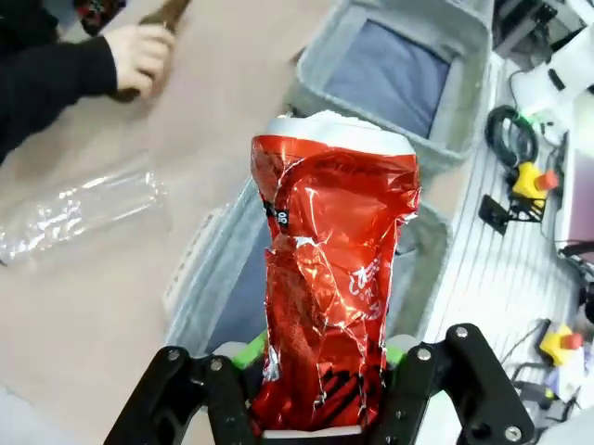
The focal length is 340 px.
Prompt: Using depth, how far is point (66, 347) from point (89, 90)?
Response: ~0.295 metres.

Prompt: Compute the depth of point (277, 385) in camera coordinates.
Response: ~0.105 metres.

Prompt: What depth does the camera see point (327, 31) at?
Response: ~0.379 metres.

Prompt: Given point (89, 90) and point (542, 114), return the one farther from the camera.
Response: Point (542, 114).

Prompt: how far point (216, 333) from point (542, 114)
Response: ~0.856 metres.

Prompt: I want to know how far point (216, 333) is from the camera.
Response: ~0.352 metres.

